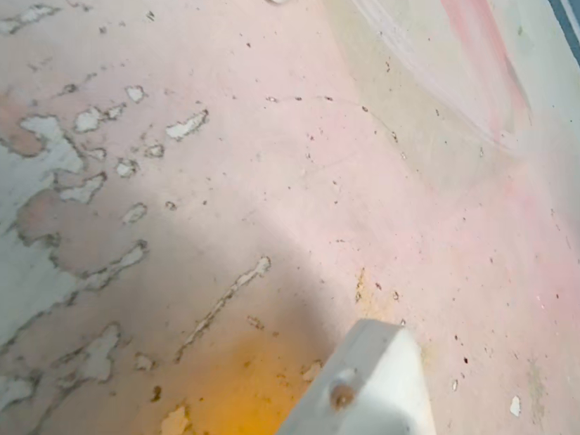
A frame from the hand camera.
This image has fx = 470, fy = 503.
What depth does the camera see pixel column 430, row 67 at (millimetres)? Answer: 256 millimetres
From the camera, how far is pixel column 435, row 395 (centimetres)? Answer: 19.3 centimetres
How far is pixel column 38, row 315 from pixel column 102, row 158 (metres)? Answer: 0.038 metres
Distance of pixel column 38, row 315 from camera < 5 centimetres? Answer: No
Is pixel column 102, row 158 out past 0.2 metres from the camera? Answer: No
